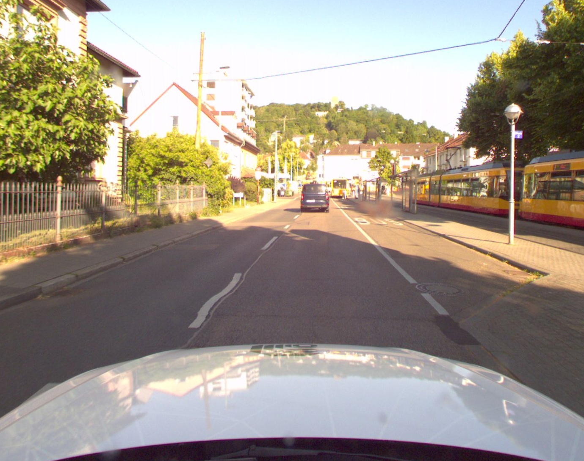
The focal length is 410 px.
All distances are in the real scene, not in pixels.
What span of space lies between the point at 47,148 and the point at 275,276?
599 cm

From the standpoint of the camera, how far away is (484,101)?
1256 inches

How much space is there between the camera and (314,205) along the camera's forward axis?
27.2m

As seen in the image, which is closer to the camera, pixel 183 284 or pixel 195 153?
pixel 183 284

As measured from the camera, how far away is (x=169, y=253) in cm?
1044

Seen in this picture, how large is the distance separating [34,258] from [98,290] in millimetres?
2800

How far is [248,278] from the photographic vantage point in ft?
24.2

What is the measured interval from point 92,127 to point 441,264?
8815mm

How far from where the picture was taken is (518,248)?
10.8 meters

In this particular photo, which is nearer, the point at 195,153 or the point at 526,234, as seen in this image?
the point at 526,234

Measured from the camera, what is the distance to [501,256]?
984 cm

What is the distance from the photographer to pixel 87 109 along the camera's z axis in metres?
11.2

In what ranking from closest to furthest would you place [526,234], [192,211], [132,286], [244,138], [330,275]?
1. [132,286]
2. [330,275]
3. [526,234]
4. [192,211]
5. [244,138]

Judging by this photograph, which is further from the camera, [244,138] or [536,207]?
[244,138]

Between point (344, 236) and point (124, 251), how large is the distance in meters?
6.98

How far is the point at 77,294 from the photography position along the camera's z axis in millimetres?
6732

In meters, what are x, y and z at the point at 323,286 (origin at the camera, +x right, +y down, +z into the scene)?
(0.49, 0.87, 6.77)

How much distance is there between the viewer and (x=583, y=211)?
1650cm

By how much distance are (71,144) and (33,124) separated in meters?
0.99

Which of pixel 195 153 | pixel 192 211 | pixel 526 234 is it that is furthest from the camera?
pixel 195 153

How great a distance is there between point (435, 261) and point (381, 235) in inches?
203

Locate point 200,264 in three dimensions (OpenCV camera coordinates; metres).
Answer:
(-1.97, 0.69, 8.85)

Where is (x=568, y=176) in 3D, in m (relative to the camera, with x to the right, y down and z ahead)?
(11.43, -2.27, 17.30)
